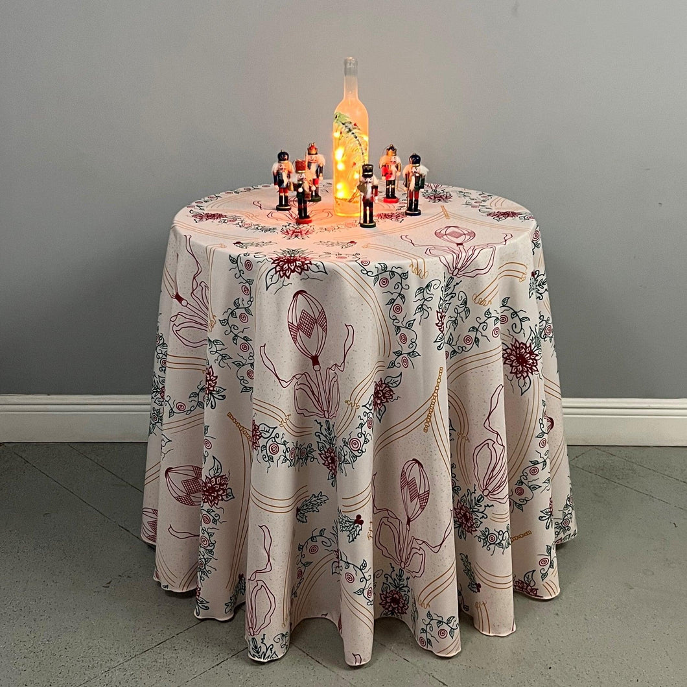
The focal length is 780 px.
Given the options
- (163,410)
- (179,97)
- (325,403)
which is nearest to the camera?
(325,403)

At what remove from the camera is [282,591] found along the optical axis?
138cm

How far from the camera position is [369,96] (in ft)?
6.12

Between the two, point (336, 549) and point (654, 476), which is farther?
point (654, 476)

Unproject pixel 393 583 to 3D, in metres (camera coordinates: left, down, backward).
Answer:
(-0.10, 0.46, -1.48)

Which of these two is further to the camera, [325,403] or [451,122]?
[451,122]

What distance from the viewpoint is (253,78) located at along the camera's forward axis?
6.10ft

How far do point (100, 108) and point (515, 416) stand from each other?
123cm

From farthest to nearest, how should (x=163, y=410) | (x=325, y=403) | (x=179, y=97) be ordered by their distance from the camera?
(x=179, y=97), (x=163, y=410), (x=325, y=403)

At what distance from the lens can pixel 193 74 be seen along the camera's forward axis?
6.09ft

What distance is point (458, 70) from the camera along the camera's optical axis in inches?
72.4

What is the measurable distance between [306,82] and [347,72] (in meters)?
0.34

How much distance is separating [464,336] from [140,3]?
1127 mm

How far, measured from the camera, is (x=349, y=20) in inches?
71.1

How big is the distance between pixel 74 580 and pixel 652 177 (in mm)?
1633

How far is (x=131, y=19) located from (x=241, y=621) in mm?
1361

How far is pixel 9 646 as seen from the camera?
1461mm

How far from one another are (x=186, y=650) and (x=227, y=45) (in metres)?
1.33

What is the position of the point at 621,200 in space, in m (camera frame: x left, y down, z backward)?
(-0.69, -0.36, -1.94)

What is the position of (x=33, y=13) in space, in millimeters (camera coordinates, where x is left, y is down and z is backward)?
(721, -766, -1815)

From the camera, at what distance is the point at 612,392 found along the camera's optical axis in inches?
83.7

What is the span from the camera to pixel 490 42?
1816 mm

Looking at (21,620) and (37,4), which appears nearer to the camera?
(21,620)
